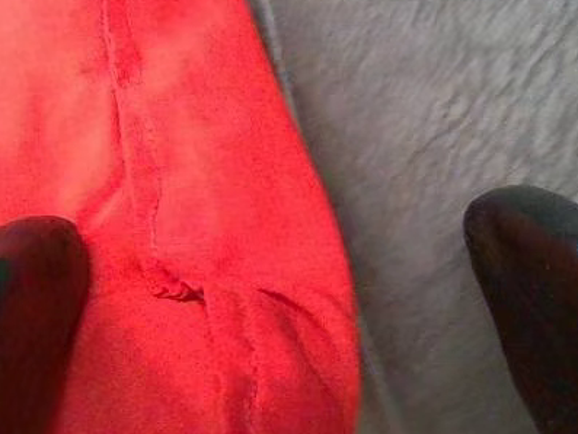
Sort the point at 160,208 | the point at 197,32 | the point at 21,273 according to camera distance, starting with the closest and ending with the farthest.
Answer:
1. the point at 21,273
2. the point at 160,208
3. the point at 197,32

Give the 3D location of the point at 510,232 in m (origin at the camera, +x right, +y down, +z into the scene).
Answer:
(0.031, 0.002, 0.086)

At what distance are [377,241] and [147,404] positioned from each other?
0.203 ft

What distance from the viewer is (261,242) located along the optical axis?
0.333ft

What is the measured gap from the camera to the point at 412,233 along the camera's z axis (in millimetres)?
124

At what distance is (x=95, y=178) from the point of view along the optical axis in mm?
113

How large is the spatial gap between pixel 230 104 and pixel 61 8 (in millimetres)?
43

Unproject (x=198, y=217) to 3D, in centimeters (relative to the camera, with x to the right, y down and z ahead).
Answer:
(-1.6, 0.0, 10.2)

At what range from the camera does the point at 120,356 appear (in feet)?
0.303

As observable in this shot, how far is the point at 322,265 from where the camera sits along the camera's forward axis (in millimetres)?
101

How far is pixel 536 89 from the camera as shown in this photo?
11.5 cm

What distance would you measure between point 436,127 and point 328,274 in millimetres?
44

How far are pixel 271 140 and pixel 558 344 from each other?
0.060 m

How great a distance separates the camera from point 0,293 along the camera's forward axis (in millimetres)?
67

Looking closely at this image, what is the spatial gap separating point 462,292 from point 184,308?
0.177ft

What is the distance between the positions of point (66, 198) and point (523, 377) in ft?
0.281

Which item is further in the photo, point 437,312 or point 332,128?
point 332,128

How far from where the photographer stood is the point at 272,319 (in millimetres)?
95

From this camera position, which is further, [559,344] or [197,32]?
[197,32]

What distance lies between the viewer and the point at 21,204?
11.2 cm

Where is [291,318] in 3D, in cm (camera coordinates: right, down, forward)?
(0.0, 1.7, 9.7)

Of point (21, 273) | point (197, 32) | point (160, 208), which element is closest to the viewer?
point (21, 273)
